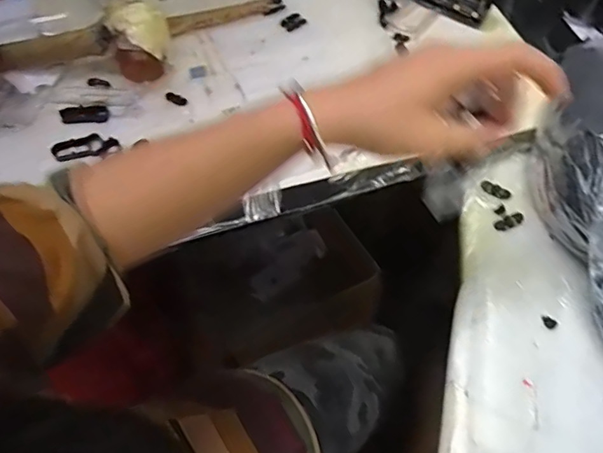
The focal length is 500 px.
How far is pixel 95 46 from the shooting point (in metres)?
0.563

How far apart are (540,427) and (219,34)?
1.761ft

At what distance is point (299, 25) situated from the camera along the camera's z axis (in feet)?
2.074

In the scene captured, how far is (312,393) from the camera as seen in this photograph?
61.0cm

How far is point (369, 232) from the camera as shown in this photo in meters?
1.130

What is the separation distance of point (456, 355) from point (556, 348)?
8.0cm

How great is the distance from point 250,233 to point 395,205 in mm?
393

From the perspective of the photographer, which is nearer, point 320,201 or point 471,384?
point 471,384

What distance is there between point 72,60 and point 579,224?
21.86 inches

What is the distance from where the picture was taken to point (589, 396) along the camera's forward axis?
15.19 inches

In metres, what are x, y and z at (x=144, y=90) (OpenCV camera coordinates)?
(-0.175, -0.152, 0.561)

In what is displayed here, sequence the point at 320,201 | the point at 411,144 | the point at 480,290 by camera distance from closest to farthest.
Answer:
the point at 411,144, the point at 480,290, the point at 320,201

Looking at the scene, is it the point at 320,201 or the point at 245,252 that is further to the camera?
the point at 245,252

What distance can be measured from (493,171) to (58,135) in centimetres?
45.6

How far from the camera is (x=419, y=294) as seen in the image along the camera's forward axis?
1.065 metres

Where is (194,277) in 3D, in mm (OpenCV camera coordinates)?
(-268, 126, 1257)

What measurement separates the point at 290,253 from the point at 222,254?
0.561 feet

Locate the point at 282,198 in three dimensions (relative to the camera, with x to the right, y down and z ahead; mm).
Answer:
(-19, -28, 497)

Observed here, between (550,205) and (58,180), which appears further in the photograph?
(550,205)

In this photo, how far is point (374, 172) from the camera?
505 millimetres

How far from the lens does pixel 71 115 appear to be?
54.4cm

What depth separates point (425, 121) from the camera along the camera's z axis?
11.51 inches

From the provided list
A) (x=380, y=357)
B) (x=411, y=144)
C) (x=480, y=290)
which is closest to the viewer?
(x=411, y=144)
